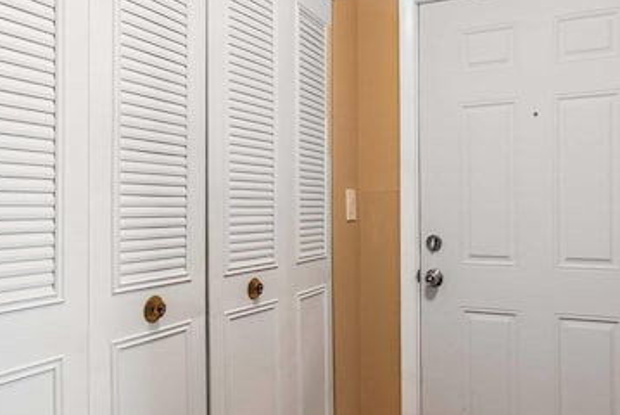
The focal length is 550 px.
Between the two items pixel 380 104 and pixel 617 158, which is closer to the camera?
pixel 617 158

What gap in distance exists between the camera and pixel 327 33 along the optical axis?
2064mm

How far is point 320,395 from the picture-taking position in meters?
1.96

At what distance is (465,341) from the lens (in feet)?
6.86

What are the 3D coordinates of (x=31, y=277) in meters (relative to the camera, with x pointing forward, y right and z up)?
(1.02, -0.50, -0.13)

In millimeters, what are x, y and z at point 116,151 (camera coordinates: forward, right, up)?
(1188, -404, 117)

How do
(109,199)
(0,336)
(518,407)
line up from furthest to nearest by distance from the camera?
(518,407) → (109,199) → (0,336)

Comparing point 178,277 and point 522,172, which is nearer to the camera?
point 178,277

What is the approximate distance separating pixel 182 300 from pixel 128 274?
0.19 metres

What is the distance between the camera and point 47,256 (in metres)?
1.05

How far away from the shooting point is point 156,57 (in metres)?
1.30

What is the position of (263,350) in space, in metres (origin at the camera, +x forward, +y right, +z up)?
(1.66, -0.14, -0.43)

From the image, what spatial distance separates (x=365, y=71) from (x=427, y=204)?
0.61 metres

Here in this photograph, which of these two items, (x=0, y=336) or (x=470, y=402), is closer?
(x=0, y=336)

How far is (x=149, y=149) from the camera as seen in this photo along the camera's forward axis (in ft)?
4.18

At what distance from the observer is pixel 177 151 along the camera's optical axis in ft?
4.45

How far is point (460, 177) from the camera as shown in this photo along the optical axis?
6.89 feet

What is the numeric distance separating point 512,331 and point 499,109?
0.84 meters

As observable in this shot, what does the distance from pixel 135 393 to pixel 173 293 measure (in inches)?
9.5

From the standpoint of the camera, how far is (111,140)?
118 centimetres

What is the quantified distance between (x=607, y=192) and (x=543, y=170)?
0.75ft

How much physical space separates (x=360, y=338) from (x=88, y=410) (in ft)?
4.35

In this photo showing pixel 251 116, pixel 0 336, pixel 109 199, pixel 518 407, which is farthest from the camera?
pixel 518 407
